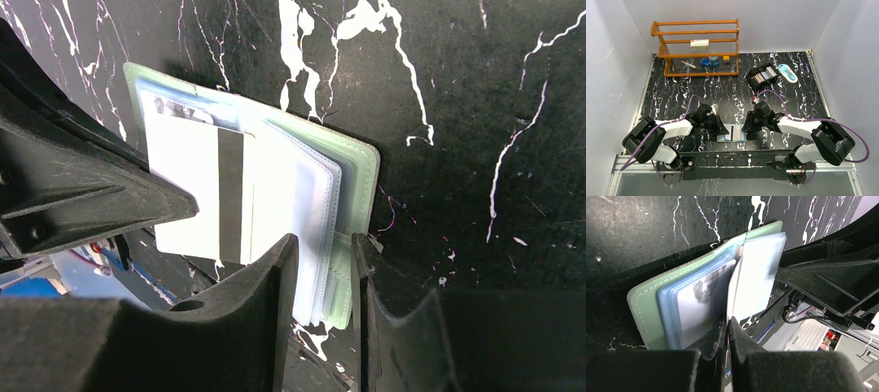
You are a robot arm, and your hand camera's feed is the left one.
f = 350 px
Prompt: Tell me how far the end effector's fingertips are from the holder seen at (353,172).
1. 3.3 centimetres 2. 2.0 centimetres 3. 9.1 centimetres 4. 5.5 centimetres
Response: 1

